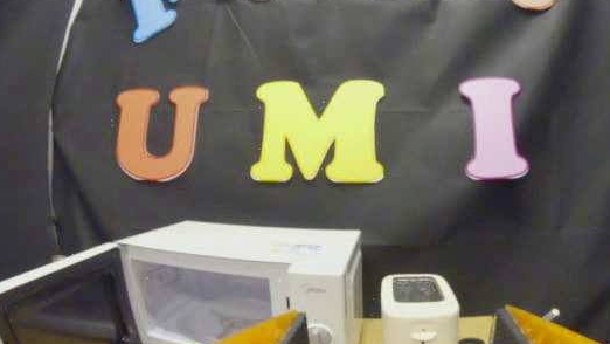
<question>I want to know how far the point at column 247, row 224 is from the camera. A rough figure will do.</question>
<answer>41 inches.</answer>
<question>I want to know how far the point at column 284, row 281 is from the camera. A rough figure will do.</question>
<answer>22 inches.</answer>
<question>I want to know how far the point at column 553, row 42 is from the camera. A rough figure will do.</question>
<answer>33 inches.</answer>
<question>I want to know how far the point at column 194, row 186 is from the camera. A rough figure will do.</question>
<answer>41 inches.</answer>
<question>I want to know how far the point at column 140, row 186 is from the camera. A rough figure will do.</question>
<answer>41 inches.</answer>
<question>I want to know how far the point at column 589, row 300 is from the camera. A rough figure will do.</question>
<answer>30 inches.</answer>
